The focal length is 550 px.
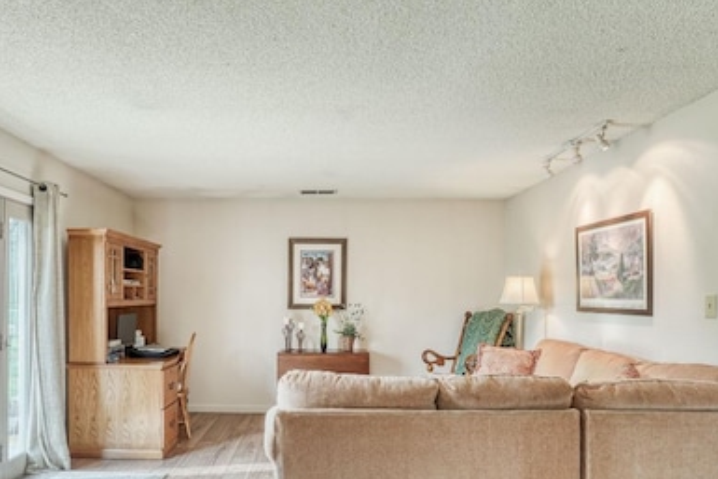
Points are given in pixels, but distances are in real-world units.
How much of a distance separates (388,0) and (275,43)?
0.56 m

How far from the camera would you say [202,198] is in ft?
19.9

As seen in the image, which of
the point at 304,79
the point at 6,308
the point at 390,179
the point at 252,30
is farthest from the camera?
the point at 390,179

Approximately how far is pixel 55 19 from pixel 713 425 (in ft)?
10.9

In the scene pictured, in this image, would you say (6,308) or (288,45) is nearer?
(288,45)

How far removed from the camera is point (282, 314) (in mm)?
6115

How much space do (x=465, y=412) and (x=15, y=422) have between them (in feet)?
10.7

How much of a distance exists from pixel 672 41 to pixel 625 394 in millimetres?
1565

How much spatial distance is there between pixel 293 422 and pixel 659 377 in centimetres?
207

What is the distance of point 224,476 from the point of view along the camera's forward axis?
3756mm

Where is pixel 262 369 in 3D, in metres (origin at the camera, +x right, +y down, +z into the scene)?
(-1.10, 1.47, 5.99)

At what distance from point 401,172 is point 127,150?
2.27 meters

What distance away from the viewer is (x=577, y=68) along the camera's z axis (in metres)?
2.86

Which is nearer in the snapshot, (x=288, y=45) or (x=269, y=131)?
(x=288, y=45)

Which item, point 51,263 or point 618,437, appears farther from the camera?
point 51,263

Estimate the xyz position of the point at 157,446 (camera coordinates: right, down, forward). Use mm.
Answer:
(-1613, 1655, 4125)

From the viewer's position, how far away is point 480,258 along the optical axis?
6.37 m

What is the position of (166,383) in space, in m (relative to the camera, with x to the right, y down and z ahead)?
(-1.62, 1.21, 4.39)

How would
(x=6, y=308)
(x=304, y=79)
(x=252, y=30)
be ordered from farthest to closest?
(x=6, y=308) > (x=304, y=79) > (x=252, y=30)

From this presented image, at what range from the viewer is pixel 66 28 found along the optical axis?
2.27 m

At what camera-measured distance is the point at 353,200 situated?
629cm

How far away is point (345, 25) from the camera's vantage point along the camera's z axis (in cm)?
234

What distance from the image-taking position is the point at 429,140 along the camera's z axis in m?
4.02
